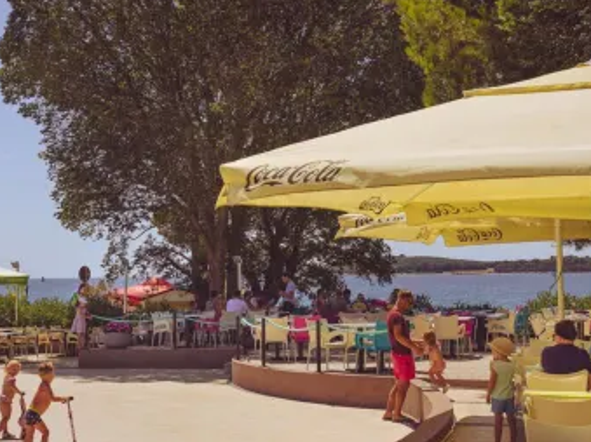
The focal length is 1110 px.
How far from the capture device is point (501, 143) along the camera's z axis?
19.7ft

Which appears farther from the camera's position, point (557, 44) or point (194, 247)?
point (194, 247)

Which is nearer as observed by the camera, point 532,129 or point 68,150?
point 532,129

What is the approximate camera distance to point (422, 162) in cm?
591

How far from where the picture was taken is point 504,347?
10.6 meters

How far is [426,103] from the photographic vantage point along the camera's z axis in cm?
2366

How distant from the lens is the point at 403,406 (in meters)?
14.9

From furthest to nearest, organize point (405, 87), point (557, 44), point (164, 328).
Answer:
1. point (405, 87)
2. point (164, 328)
3. point (557, 44)

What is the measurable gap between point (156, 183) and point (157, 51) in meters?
3.95

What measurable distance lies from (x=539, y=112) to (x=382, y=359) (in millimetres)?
11943

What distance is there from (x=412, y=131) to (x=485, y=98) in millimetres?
785

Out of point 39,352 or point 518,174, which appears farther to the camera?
point 39,352

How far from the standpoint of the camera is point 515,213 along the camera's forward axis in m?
10.5

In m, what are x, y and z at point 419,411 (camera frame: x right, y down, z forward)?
(1.53, 2.37, 13.92)

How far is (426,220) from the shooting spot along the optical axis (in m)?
11.1

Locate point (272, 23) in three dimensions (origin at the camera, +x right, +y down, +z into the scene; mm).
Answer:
(-599, -5188, 29102)

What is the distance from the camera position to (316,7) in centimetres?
3014

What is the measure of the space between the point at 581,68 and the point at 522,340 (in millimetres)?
15993

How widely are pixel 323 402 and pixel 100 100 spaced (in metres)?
15.8

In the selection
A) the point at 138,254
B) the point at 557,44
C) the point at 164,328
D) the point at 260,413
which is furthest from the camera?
the point at 138,254

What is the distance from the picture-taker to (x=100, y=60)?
30.1 metres

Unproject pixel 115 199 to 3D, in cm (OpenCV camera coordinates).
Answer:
(-548, -67, 3357)

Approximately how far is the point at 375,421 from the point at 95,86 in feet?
59.1
